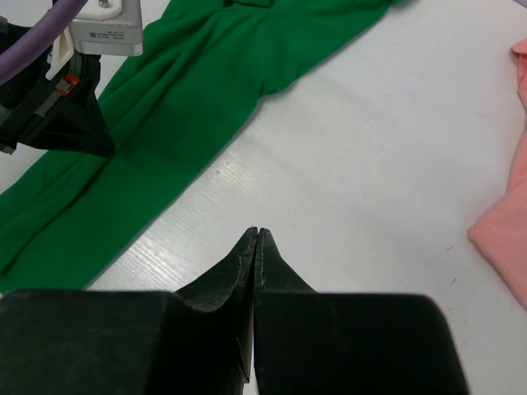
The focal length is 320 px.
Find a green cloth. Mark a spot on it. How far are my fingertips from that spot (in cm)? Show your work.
Where the fingertips would meet: at (258, 236), depth ≈ 14.9 cm
Green cloth: at (178, 100), depth ≈ 36.5 cm
Forward = object depth - fingertip depth = 36.5 - 14.9 = 21.6 cm
Right of the fingertips ≈ -9.9 cm
Down from the fingertips ≈ -12.6 cm
Straight-line distance = √(forward² + right² + down²) = √(21.6² + (-9.9)² + (-12.6)²) = 26.9 cm
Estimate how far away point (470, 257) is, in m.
0.35
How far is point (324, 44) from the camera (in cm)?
37.4
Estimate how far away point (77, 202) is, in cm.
35.5
